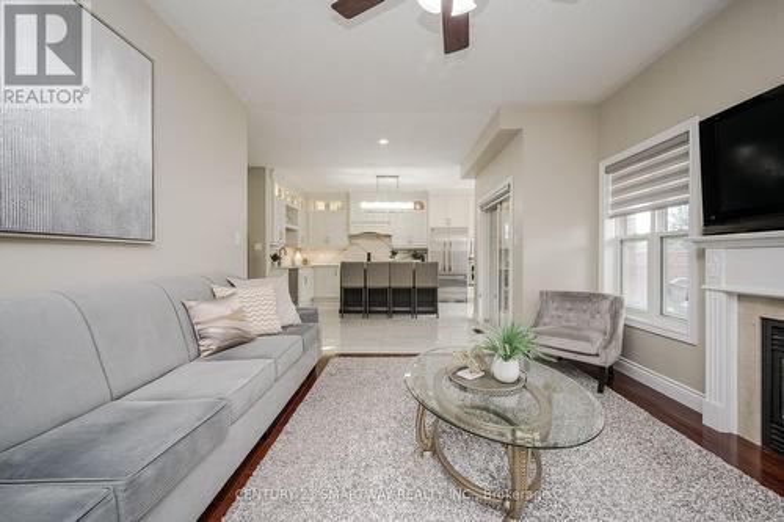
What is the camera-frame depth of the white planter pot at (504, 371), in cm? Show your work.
Edge pixels: (490, 370), (520, 370)
Real span parallel to the image plane ≈ 15.9 cm
Apparent span = 520 − 490 = 30 px
Focal length ≈ 330 px
Distance = focal length × real span ÷ apparent span = 330 × 15.9 ÷ 30 = 174.9 cm
